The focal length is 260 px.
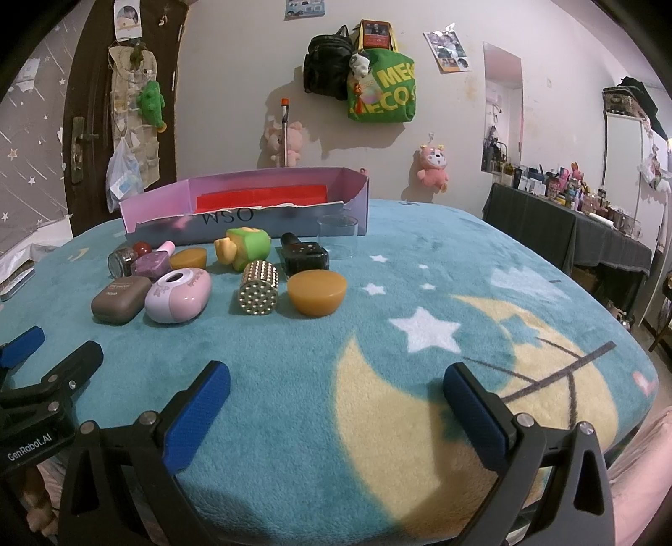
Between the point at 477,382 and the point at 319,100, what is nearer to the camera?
the point at 477,382

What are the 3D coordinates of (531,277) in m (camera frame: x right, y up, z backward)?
(0.201, 0.014, -0.211)

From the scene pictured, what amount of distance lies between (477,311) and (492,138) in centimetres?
478.5

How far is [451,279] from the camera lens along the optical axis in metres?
0.201

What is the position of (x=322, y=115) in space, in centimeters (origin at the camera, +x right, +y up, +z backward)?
(-7.4, 88.3, -107.0)

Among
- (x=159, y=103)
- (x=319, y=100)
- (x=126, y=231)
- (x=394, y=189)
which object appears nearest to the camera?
(x=126, y=231)

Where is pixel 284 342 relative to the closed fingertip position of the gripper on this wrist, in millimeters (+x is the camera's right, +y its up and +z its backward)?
(-30, 9, -6)

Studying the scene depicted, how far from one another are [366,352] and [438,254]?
6.47 inches

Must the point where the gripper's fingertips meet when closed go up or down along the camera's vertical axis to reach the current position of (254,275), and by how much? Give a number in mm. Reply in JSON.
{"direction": "up", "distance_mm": 46}

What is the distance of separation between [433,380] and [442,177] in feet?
4.274

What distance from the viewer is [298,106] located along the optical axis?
104.0 cm

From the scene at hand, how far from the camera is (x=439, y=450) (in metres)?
0.079

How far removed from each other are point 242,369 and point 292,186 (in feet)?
1.340

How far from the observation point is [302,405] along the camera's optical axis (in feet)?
0.328

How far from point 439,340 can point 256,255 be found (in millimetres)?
152

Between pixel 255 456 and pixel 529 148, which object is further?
pixel 529 148

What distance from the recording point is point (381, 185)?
126.4 cm

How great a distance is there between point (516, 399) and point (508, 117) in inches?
206.06

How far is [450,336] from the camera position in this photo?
13.8 centimetres

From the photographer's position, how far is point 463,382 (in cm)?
8.8

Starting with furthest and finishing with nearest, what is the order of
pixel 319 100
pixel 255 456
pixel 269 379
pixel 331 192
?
pixel 319 100 → pixel 331 192 → pixel 269 379 → pixel 255 456

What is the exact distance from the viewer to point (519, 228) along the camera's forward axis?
3.284 feet

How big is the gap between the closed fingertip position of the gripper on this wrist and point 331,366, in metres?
0.010

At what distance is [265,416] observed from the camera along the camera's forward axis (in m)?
0.094

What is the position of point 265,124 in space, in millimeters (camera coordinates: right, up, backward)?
(-366, 860, -1083)

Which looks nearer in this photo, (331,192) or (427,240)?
(427,240)

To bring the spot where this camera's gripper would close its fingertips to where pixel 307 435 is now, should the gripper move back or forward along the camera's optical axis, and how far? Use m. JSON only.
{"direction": "back", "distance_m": 0.042}
